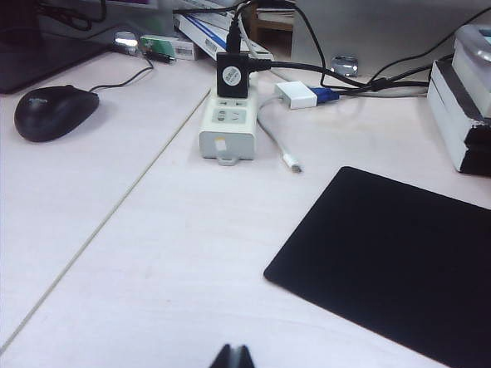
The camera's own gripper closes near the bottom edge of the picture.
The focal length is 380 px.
sideways alignment to the black mouse ... Left by 23 cm.
the black mouse range from camera ... 40 cm.
